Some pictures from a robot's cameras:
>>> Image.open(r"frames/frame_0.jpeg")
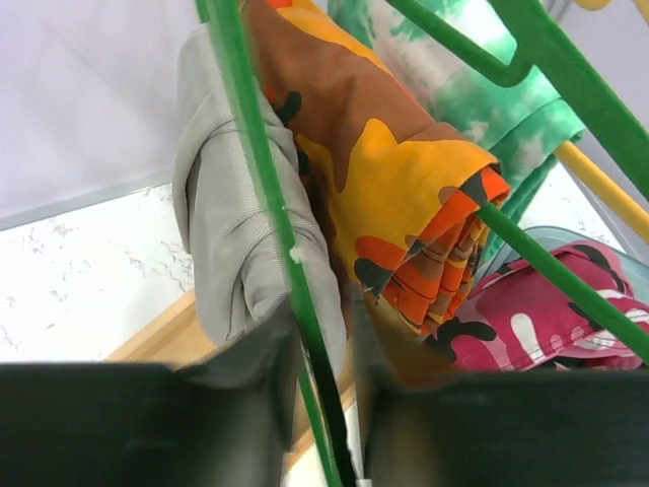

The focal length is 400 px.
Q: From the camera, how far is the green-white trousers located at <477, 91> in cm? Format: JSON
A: {"result_cm": 23.2}
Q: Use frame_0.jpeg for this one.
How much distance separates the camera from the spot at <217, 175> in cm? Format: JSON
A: {"result_cm": 19.1}
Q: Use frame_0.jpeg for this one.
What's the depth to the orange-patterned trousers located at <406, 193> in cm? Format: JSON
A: {"result_cm": 19.7}
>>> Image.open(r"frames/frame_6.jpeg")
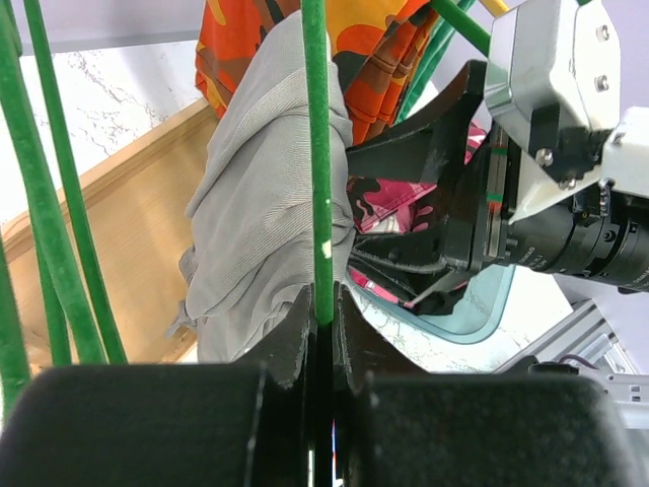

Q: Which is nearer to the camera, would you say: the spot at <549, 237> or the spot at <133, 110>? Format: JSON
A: {"result": "spot at <549, 237>"}
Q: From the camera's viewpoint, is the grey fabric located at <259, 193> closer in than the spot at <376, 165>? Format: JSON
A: {"result": true}
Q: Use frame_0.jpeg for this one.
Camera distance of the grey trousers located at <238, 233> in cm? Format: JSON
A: {"result_cm": 18.0}
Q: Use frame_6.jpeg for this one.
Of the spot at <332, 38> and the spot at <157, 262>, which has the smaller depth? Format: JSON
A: {"result": "spot at <332, 38>"}
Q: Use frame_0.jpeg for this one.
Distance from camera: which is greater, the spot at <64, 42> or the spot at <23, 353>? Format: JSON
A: {"result": "spot at <23, 353>"}
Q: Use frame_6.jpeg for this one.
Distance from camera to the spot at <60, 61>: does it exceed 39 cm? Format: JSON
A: {"result": true}
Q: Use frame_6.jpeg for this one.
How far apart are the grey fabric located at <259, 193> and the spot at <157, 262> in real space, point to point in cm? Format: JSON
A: {"result_cm": 35.4}
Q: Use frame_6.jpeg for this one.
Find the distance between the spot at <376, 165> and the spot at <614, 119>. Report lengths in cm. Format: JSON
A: {"result_cm": 14.6}
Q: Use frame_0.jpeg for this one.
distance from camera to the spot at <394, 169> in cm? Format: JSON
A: {"result_cm": 19.8}
